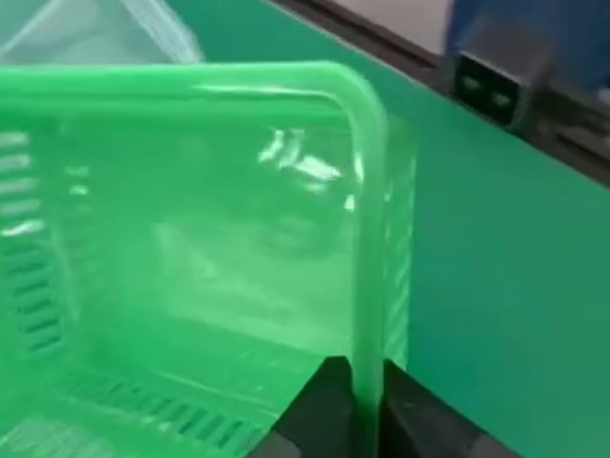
left or right of the jaws: the green basket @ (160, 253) left
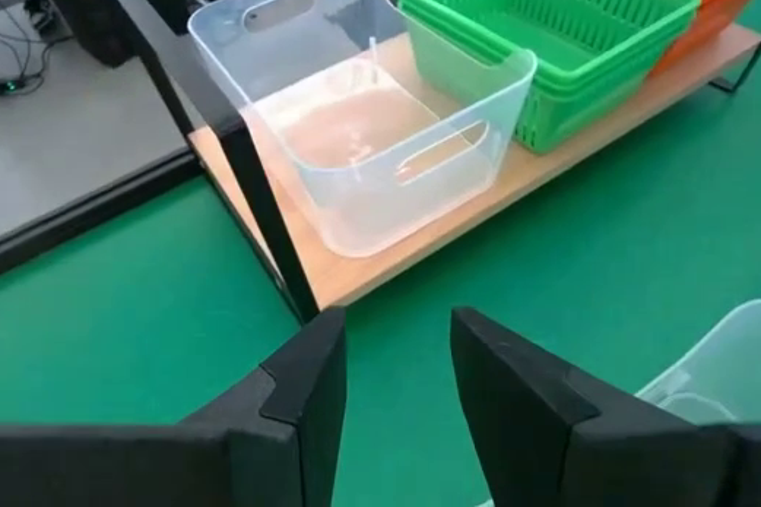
left or right of the jaws: the green basket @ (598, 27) right
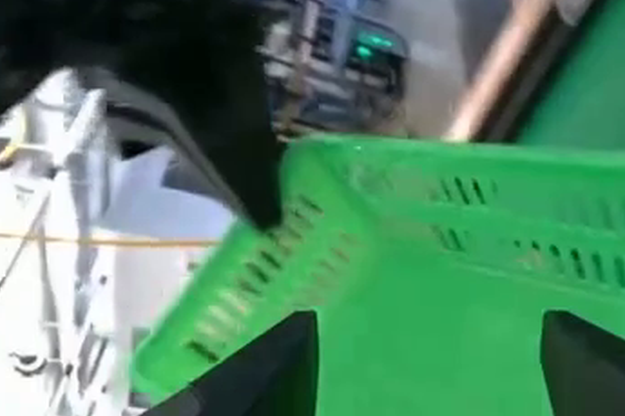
left or right of the jaws: the green basket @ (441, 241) right
